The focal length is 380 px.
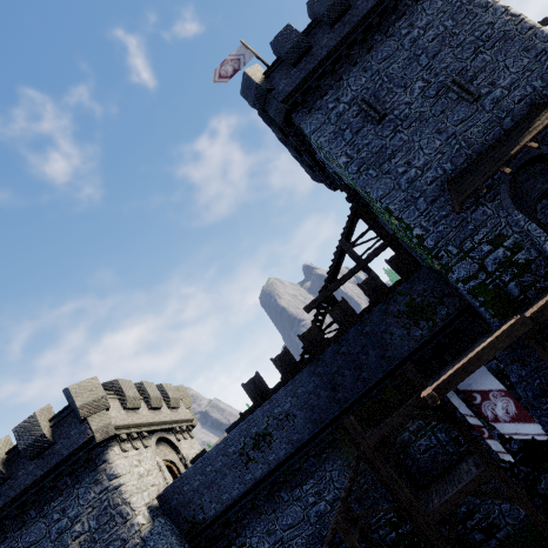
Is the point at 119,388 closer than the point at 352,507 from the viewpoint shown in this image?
No

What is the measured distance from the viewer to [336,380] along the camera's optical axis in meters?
17.5

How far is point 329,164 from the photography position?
2033 cm

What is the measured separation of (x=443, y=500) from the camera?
12.4 m

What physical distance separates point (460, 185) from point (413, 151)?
8.81ft

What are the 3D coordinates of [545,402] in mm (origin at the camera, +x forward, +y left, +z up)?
(11864, -9183, -4345)

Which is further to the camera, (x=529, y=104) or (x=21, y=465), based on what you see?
(x=21, y=465)

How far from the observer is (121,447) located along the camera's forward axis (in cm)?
1999

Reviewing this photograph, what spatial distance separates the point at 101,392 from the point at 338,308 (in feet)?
41.9

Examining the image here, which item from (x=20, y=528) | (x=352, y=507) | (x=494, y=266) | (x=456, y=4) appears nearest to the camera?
(x=494, y=266)

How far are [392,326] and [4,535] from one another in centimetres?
2064

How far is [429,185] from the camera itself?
1553 centimetres

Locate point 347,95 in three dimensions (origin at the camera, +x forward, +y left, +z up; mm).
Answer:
(17823, -3631, 8586)

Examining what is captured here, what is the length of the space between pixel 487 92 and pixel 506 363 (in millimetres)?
11205

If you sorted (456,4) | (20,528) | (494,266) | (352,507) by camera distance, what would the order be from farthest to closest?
(20,528)
(456,4)
(352,507)
(494,266)

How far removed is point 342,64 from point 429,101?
489cm

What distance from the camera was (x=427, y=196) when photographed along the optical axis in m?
15.5

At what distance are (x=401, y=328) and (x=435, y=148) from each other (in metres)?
8.13

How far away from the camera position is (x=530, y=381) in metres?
12.2

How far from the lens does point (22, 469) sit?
1947 centimetres

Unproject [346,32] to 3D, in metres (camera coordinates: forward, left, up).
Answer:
(17.76, -3.56, 11.60)

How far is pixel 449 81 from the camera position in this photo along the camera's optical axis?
15.7m

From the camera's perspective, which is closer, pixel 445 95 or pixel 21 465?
pixel 445 95
